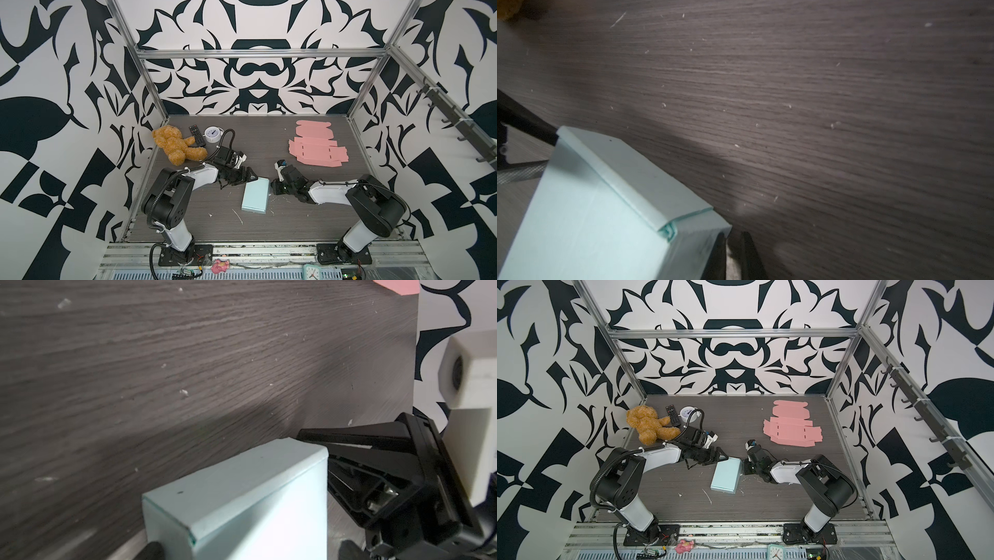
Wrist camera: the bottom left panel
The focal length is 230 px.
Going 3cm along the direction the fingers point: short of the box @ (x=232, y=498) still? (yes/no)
No
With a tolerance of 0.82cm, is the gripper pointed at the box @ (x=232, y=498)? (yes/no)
No
